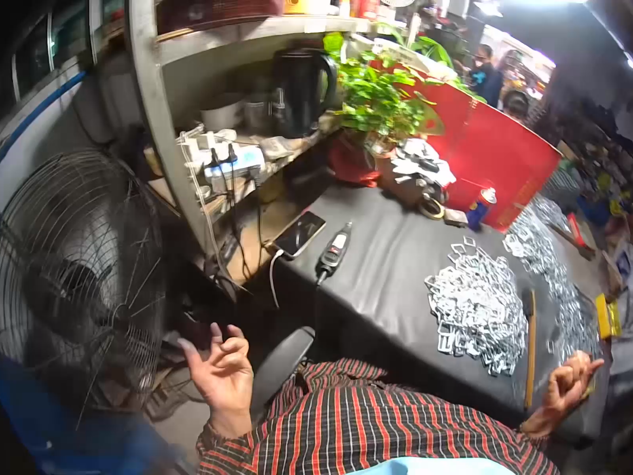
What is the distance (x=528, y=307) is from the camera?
56.2 centimetres

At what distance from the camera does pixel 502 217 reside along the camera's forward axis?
0.721 m

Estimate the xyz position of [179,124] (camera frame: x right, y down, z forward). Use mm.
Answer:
(-463, -372, 656)

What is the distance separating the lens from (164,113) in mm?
273

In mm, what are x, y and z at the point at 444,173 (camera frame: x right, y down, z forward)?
(402, -205, 677)

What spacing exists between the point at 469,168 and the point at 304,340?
711 mm

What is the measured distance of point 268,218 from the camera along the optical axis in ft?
3.055

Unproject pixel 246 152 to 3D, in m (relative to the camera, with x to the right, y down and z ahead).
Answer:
(-0.175, -0.208, 0.557)

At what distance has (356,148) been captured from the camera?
2.442ft

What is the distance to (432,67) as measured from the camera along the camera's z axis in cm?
53.1

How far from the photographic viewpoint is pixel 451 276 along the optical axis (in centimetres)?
61.7

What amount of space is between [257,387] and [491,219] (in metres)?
0.947

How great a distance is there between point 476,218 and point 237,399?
0.896 meters

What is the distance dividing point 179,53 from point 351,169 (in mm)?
666

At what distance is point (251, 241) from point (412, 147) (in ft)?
2.079

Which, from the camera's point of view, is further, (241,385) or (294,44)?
(294,44)

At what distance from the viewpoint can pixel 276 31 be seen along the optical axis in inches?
13.47

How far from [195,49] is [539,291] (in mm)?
1174

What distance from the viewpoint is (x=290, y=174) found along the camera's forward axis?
43.34 inches
